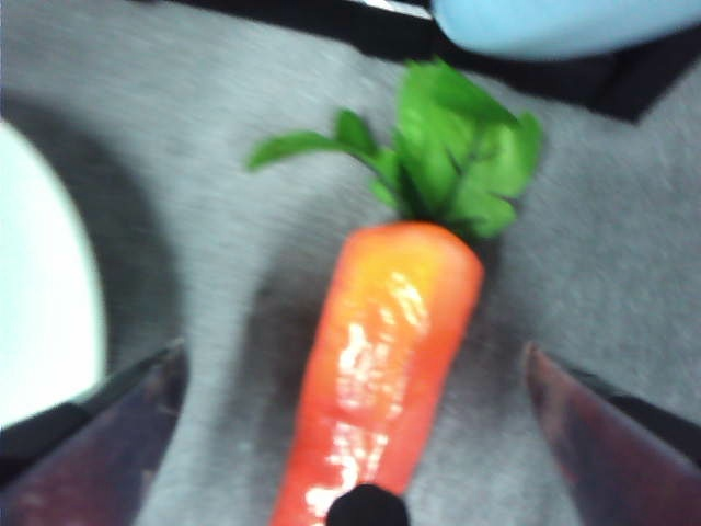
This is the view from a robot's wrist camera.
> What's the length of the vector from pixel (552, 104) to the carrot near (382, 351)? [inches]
approximately 4.2 in
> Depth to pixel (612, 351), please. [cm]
approximately 14.9 cm
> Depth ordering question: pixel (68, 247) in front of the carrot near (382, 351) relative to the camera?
no
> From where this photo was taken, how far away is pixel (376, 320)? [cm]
approximately 12.3 cm
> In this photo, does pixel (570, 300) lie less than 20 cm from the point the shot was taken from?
yes
